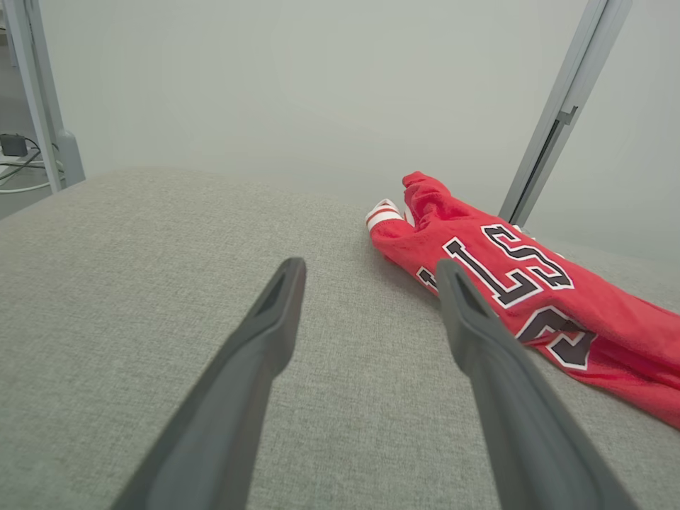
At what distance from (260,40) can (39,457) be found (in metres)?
0.67

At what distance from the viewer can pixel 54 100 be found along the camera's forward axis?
771mm

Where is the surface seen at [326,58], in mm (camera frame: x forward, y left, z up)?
(628, 25, 358)

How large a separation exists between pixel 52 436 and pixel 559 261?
0.31 metres

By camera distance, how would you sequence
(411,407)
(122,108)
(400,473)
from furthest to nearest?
(122,108) > (411,407) > (400,473)

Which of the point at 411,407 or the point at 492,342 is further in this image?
the point at 411,407

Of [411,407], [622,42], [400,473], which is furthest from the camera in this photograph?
[622,42]

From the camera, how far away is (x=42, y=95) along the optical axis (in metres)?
0.78

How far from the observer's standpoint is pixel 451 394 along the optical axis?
20.9 centimetres

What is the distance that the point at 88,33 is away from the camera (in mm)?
684

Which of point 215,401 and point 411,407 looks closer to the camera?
point 215,401

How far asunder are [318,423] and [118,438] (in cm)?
9.6

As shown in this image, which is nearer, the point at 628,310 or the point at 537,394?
the point at 537,394

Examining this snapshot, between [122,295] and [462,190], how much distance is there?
0.63 metres

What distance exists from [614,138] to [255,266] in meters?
0.70

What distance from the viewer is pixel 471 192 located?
2.322ft

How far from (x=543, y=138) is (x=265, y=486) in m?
0.71

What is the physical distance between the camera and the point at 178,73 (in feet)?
2.27

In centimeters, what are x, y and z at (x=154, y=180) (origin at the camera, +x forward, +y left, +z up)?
(42.7, 21.4, 8.7)

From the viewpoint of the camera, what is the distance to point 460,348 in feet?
0.26

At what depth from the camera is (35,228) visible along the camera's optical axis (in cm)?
31.7

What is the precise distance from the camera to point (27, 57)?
2.394ft

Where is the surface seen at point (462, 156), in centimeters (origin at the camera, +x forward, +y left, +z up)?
(67.2, -24.6, 19.7)
